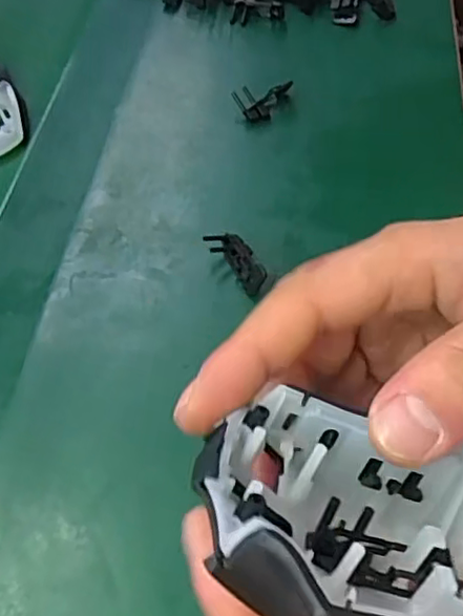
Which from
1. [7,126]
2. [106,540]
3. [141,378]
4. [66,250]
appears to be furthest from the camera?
[7,126]

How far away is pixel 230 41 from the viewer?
0.490m

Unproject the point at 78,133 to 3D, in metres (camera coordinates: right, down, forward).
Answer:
(-0.104, -0.119, 0.437)

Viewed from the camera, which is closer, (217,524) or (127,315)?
(217,524)

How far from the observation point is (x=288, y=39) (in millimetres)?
499

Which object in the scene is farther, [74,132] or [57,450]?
[74,132]

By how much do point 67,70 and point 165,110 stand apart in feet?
0.275

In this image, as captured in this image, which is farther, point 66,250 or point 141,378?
point 66,250

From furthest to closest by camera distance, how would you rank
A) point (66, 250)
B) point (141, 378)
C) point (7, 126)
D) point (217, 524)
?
point (7, 126), point (66, 250), point (141, 378), point (217, 524)

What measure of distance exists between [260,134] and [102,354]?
0.632 ft

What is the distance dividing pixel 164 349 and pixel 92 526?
9.4 cm

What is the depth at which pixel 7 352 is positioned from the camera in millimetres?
352

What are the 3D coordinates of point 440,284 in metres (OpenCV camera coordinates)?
(0.066, -0.007, 0.203)

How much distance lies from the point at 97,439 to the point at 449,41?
41.2cm

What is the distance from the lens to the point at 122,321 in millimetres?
366

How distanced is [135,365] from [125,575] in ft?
0.332

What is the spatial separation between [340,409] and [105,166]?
0.945 ft

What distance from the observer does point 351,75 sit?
0.476m

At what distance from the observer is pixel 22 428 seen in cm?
33.3

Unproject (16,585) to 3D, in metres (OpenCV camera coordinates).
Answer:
(-0.093, 0.119, 0.297)

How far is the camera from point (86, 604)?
29.3 cm

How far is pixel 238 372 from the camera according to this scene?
18.6 centimetres

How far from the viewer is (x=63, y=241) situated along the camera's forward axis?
39.0 centimetres
